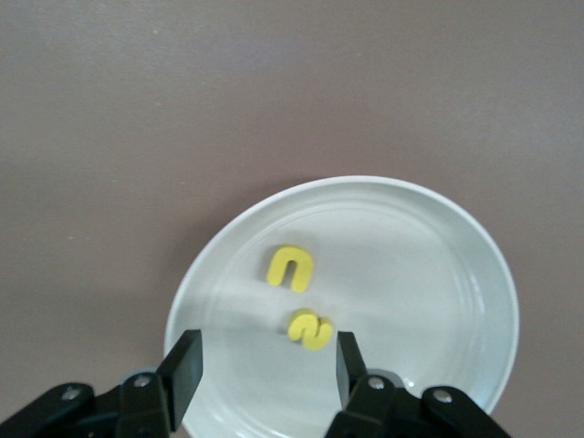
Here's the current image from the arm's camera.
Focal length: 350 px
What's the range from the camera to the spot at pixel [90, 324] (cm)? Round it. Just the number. 20
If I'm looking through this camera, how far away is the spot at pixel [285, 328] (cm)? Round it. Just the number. 21
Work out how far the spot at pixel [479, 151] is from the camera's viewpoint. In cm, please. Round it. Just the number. 20
